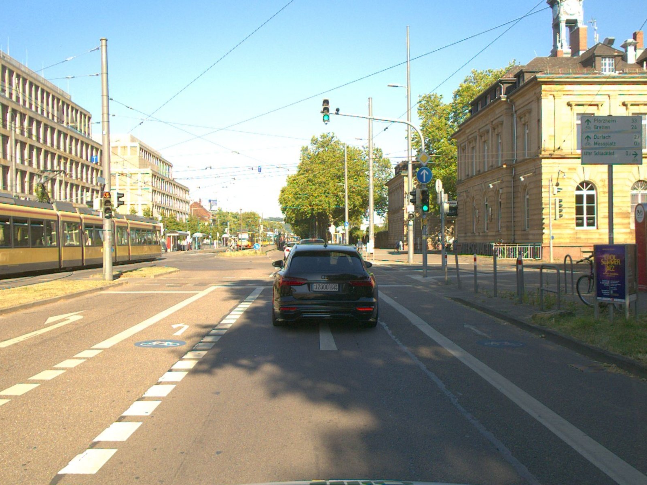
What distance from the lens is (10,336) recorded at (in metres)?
10.3

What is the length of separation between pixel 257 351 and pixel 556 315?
530cm

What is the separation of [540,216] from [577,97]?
7.12 meters

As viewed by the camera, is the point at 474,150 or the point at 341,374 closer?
the point at 341,374

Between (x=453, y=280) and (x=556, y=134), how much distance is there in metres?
19.6

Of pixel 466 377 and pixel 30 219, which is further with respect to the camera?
pixel 30 219

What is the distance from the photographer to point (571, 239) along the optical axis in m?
38.8

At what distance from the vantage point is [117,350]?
9045 millimetres

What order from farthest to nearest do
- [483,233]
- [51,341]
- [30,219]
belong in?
[483,233]
[30,219]
[51,341]

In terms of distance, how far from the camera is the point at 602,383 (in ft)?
23.3

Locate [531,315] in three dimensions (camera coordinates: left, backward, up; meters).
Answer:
(-3.82, -12.01, -1.29)

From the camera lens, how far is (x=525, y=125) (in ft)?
139

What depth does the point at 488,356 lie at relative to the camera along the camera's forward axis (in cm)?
869

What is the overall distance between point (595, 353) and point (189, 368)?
17.4 ft

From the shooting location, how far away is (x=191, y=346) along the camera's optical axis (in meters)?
9.38

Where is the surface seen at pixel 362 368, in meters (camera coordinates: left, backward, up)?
(-0.47, -7.88, -1.45)

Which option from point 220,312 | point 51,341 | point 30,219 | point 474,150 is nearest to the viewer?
point 51,341

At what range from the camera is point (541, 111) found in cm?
3872

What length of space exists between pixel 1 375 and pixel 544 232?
3561 cm

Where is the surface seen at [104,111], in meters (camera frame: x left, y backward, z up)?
(8.17, -24.39, 4.67)

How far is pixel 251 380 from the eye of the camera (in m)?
7.24

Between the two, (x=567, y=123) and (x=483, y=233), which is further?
(x=483, y=233)

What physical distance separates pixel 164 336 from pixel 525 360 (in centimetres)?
545
